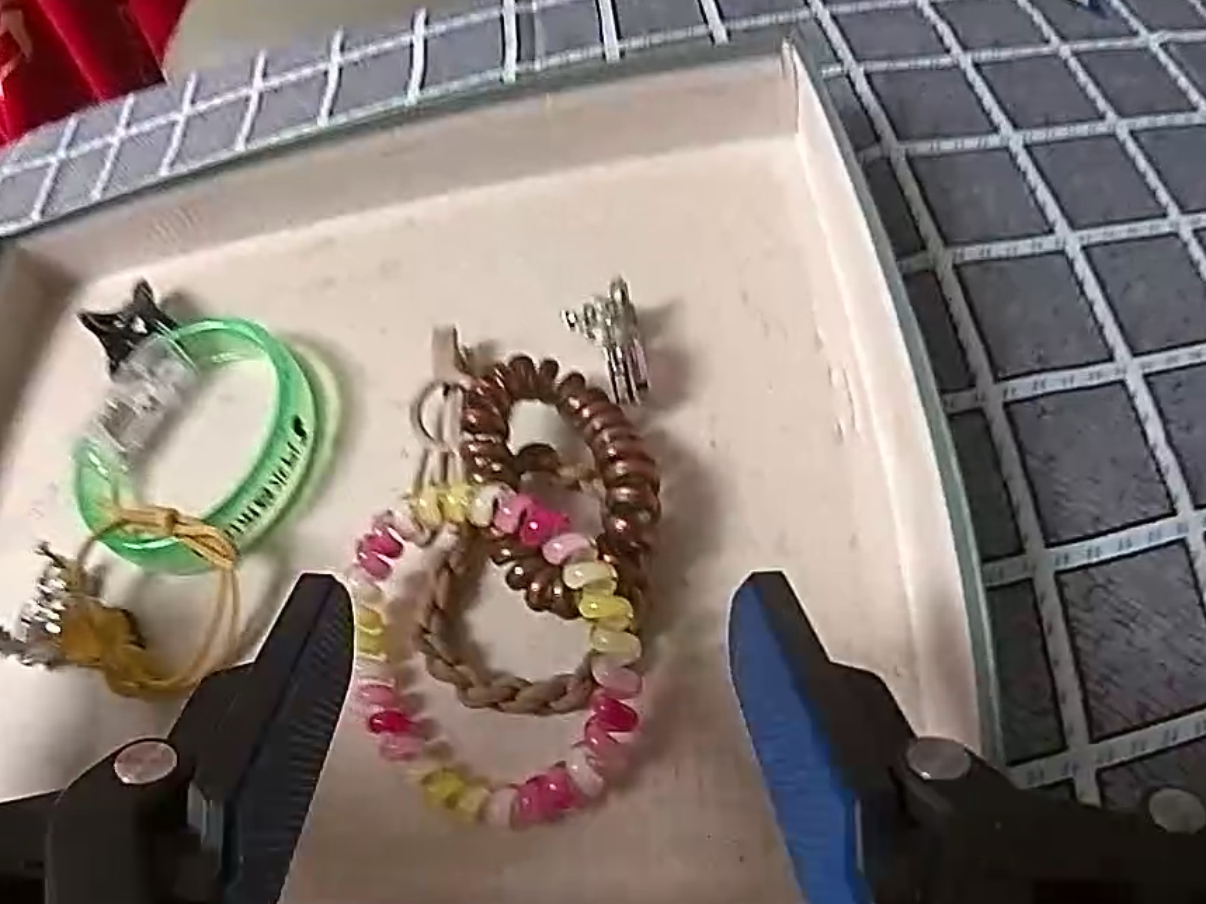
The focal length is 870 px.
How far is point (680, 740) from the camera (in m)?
0.156
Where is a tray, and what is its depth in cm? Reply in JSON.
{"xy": [704, 181], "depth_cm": 24.0}
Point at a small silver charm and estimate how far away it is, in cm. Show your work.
Position in the image: (611, 322)
Opposite edges: (594, 299), (648, 386)
Span in the image = √((648 - 594)² + (386 - 299)²) = 102 px
Physical span ≈ 2.5 cm
Depth = focal length × physical span / span in the image = 870 × 2.5 / 102 = 21.3 cm
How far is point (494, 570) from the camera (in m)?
0.185
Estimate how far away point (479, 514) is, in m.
0.170
